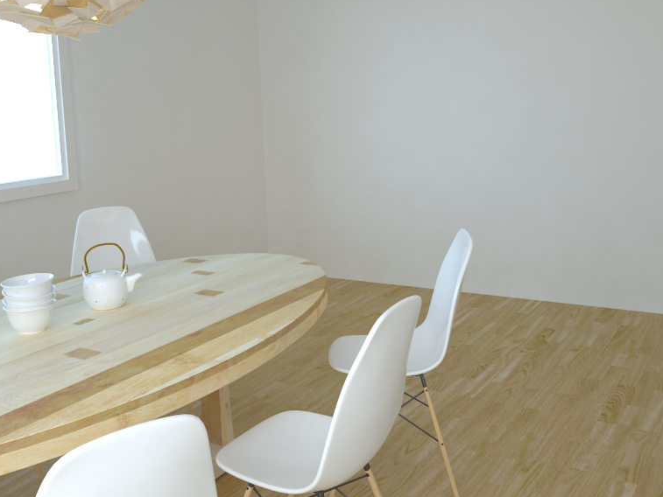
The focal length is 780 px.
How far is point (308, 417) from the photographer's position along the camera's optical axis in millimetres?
2272

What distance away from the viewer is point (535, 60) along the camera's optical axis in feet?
15.7

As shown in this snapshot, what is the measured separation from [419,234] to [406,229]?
102mm

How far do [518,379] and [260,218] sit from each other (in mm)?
2759

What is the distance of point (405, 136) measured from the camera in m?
5.33

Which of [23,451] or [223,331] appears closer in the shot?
[23,451]

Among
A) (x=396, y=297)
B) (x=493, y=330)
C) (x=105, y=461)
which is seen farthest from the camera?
(x=396, y=297)

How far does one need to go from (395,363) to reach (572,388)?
2034 mm

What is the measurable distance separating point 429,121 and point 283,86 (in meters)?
1.21

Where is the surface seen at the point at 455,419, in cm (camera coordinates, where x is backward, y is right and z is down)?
(-336, 52, 72)

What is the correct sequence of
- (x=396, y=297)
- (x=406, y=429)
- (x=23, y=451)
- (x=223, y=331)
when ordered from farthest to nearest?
(x=396, y=297)
(x=406, y=429)
(x=223, y=331)
(x=23, y=451)

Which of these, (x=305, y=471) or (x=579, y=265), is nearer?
(x=305, y=471)

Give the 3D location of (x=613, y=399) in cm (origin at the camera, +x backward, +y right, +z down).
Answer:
(-352, 124, 66)

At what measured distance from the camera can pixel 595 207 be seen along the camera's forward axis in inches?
189

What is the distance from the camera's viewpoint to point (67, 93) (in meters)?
4.21

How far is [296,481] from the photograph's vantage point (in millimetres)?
1934

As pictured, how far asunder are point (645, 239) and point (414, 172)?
1.53m

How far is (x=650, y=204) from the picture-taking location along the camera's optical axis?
463 centimetres

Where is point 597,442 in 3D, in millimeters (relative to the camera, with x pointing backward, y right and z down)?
(-3125, 1032, 748)

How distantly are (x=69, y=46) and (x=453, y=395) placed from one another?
2786 mm

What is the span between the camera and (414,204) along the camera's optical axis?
5.39 m

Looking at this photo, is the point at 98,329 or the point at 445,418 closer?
the point at 98,329

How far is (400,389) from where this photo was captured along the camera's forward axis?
2.04 metres
